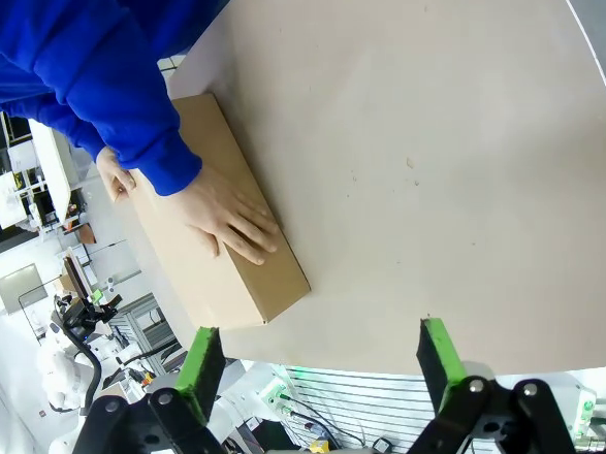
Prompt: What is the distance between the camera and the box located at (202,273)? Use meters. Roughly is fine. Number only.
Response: 0.58

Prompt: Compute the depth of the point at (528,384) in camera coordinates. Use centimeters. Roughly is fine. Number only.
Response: 9

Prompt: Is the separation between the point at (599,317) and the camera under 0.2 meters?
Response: Nope

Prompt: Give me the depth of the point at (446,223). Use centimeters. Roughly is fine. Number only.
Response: 38

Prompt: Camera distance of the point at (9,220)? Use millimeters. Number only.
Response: 4182

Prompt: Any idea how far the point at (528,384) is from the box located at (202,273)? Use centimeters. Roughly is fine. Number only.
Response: 54

